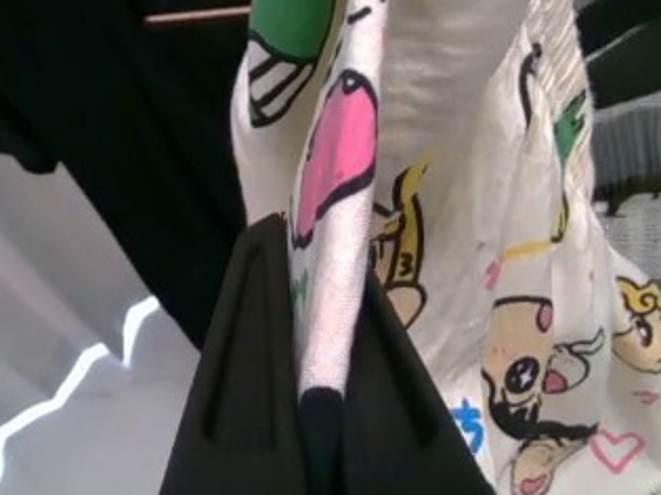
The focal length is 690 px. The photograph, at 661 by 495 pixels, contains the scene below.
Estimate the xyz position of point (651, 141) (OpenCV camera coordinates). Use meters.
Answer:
(0.498, -0.167, 1.153)

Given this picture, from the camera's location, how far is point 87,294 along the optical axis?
4.671 feet

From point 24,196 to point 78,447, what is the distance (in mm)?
560

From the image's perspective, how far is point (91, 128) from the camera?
66.0 centimetres

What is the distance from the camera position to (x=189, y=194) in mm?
706

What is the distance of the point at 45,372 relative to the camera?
1.46 meters

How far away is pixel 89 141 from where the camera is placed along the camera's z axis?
2.212ft

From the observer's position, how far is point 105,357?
59.54 inches

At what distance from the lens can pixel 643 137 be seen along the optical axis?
45.24 inches

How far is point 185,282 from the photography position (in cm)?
83.4

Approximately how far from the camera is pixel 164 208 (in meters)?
0.73

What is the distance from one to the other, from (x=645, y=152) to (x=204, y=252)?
2.504 ft

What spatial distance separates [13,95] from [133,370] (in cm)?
96.8

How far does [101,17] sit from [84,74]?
0.06 metres

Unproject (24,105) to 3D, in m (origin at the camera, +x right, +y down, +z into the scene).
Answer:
(-0.304, -0.141, 0.642)

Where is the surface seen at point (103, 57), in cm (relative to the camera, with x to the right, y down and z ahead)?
(-20.8, -17.4, 60.3)
